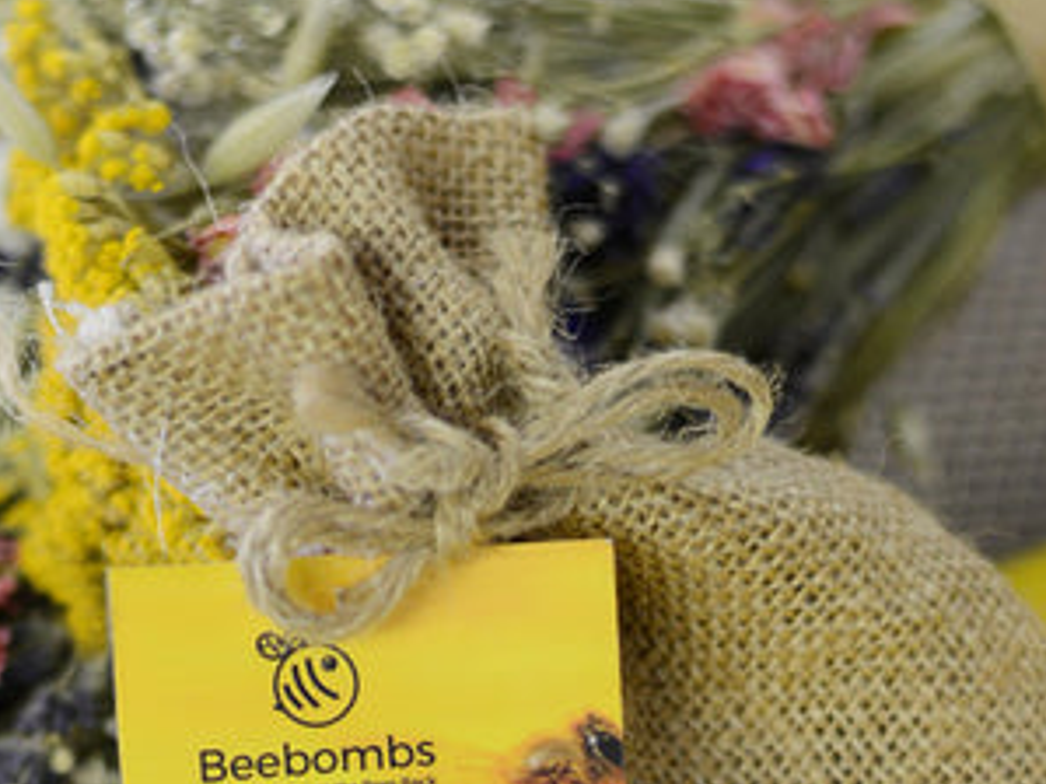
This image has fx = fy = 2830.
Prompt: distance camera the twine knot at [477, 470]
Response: 28.3 centimeters

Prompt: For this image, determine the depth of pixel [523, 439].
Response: 28.7 centimeters

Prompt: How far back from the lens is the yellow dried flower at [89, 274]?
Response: 30.2 centimeters

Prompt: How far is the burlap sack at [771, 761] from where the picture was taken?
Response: 30.6 centimeters

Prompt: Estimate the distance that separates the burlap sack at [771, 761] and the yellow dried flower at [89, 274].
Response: 9.0 centimeters

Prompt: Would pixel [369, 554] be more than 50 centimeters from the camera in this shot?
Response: no

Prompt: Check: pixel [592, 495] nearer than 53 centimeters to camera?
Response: yes

